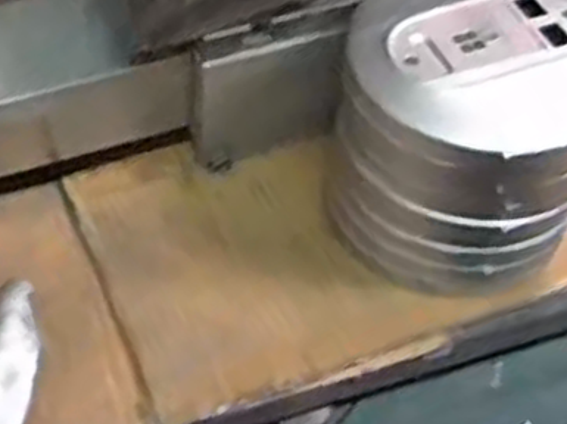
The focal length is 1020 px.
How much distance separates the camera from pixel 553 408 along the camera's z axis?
1.318m

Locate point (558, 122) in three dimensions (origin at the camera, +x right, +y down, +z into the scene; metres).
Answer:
(0.125, -0.041, 0.483)

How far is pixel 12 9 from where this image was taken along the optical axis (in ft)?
1.823

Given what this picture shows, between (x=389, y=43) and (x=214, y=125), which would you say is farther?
(x=214, y=125)

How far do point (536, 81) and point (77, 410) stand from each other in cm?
28.2

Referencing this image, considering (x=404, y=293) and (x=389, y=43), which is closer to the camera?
(x=389, y=43)

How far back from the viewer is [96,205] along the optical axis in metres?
0.601

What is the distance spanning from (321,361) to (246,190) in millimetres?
128

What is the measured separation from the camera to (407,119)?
479mm

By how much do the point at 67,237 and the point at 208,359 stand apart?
0.122 metres

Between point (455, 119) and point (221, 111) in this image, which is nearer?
point (455, 119)

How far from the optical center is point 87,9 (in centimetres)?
55.3

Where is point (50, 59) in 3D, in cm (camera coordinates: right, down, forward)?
(-12.9, -8.4, 55.2)

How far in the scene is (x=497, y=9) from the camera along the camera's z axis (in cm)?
51.8

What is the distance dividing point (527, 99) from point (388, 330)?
142mm

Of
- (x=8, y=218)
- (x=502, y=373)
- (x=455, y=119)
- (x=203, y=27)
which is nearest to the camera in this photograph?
(x=455, y=119)

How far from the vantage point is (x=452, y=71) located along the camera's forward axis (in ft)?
1.626

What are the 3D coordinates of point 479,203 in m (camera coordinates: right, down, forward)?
(0.094, -0.004, 0.503)

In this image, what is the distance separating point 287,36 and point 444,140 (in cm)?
12.2

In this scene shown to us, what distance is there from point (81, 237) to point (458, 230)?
0.712 feet

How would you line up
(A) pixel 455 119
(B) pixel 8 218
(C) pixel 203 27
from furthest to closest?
(B) pixel 8 218
(C) pixel 203 27
(A) pixel 455 119

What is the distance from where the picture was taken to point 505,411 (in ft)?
4.281

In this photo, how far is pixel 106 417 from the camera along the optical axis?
520 millimetres
